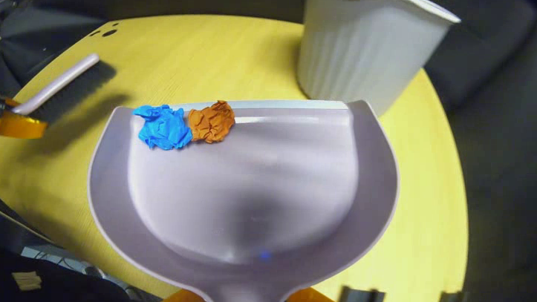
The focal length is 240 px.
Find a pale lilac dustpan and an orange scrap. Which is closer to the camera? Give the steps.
Pale lilac dustpan: at (243, 215), depth ≈ 15.5 cm
Orange scrap: at (209, 121), depth ≈ 17.7 cm
Compare the depths: 15.5 < 17.7
Closer to the camera: pale lilac dustpan
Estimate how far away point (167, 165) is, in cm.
17.4
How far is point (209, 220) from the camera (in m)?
0.15
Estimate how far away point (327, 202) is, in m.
0.15
